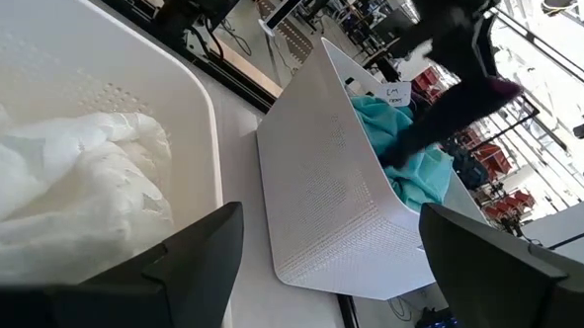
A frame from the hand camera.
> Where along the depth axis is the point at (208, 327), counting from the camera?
around 78 mm
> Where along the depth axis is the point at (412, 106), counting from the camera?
around 461 mm
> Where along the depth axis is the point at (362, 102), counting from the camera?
around 461 mm
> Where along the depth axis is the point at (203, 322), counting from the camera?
around 74 mm
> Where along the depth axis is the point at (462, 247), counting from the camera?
around 79 mm
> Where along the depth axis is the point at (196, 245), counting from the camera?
around 72 mm
